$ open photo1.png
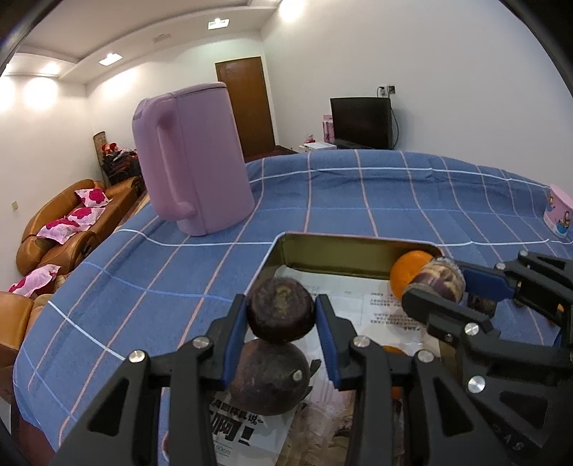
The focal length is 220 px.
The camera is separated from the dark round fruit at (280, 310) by 4.2in.
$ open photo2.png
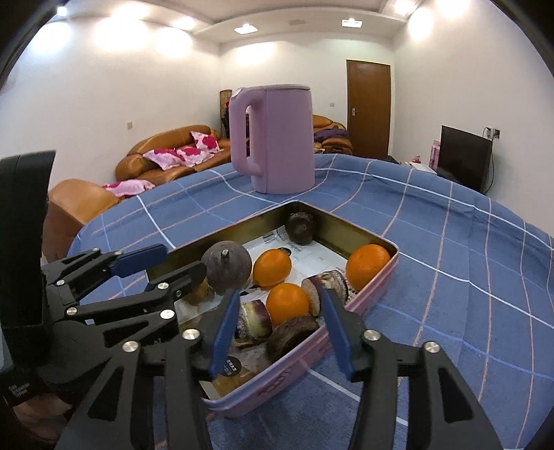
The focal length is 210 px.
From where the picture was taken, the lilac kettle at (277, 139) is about 14.0in away.
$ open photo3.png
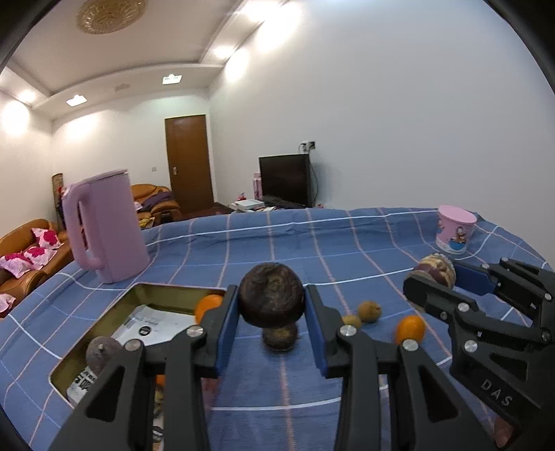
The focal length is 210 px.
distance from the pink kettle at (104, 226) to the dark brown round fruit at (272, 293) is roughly 14.8in
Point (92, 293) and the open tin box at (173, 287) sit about 9.1in from each other.
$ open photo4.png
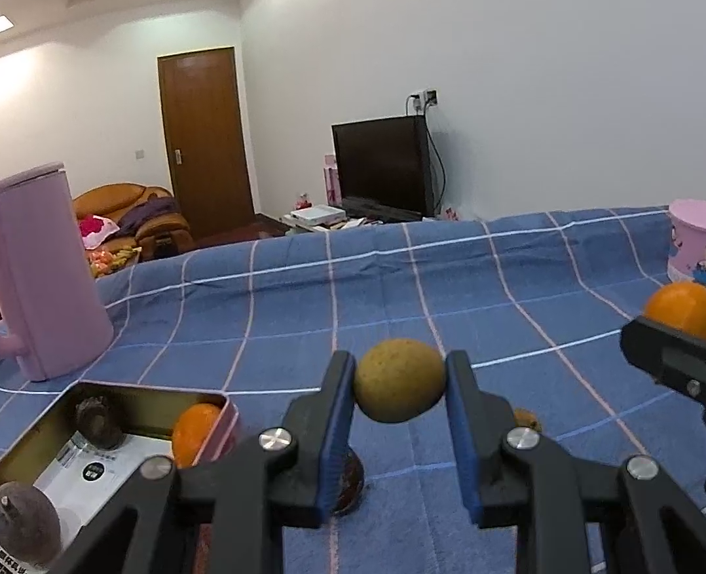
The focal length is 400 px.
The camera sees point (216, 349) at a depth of 14.5in.
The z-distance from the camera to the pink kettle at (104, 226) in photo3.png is 12.1in.
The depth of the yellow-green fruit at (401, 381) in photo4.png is 4.2in.
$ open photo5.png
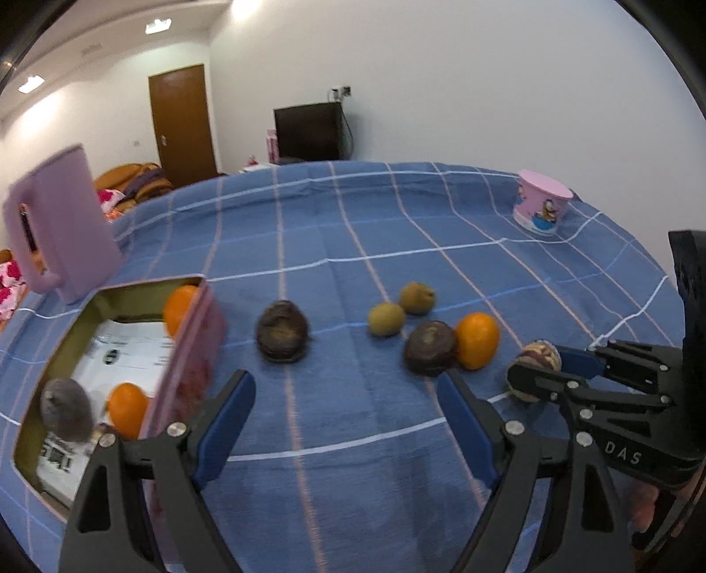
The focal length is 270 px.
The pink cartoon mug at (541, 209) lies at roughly 12.6in from the camera.
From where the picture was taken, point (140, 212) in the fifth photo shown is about 13.6in away.
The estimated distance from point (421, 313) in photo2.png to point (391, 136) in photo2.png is 175.9in.
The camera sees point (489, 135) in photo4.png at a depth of 54.9in.
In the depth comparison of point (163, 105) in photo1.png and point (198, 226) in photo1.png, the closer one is point (163, 105) in photo1.png.
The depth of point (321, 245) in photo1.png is 7.8in.
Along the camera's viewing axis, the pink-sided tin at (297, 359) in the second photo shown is 4.4in out.
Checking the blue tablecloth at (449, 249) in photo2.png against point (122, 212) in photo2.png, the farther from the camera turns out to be point (122, 212) in photo2.png.
